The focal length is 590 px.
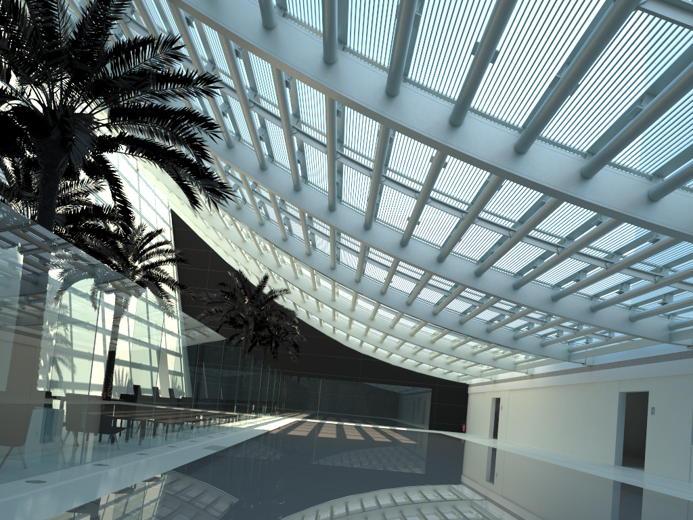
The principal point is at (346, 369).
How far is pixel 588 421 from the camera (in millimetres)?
20202

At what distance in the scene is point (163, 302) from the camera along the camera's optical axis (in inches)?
414

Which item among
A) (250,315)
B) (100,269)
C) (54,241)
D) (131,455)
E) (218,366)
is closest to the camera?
(54,241)

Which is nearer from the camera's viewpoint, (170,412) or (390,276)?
(170,412)

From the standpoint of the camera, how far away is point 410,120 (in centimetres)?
799

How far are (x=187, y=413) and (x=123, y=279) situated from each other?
4998 millimetres

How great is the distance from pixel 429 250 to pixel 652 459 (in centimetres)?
838

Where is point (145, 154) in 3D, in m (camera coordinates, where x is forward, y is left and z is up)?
(9.12, 3.11, 3.32)

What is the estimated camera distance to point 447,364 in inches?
1270

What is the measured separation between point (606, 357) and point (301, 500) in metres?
15.4

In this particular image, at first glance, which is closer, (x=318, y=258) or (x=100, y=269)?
(x=100, y=269)

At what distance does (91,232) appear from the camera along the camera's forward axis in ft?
46.6

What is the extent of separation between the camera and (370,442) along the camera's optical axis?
63.4 ft

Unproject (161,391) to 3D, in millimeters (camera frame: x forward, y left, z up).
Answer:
(10877, 3412, -390)

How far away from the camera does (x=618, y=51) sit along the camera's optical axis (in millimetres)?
6091

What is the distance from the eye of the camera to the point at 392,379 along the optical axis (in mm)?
38781

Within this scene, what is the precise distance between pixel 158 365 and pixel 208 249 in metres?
30.1

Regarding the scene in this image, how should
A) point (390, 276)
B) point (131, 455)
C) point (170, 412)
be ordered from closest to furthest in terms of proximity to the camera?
point (131, 455)
point (170, 412)
point (390, 276)

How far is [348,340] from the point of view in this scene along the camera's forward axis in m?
38.4

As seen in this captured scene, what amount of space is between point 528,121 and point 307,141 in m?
4.68

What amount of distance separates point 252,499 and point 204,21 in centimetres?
654

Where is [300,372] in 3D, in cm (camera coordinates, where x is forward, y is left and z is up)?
(3870, 300, -19)

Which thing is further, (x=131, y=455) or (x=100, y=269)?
(x=131, y=455)
